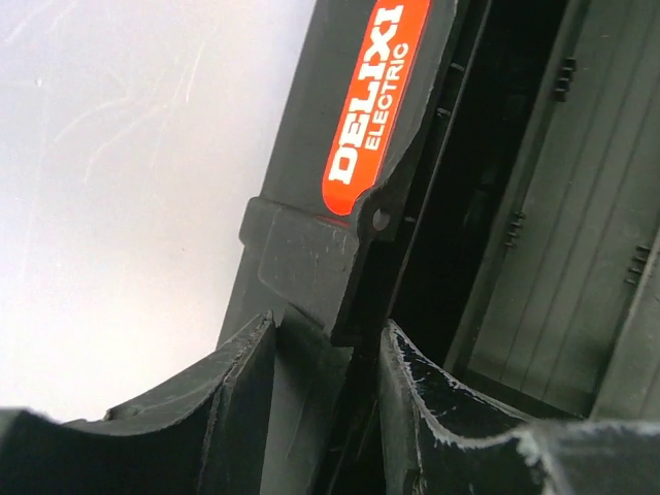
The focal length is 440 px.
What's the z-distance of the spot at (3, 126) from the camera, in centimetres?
30.6 cm
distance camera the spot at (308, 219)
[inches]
5.7 in
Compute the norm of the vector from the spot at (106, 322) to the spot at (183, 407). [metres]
0.373 m
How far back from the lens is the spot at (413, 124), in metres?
0.135 m
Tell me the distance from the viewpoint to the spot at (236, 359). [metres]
0.101 m
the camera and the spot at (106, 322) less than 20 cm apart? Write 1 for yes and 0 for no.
0
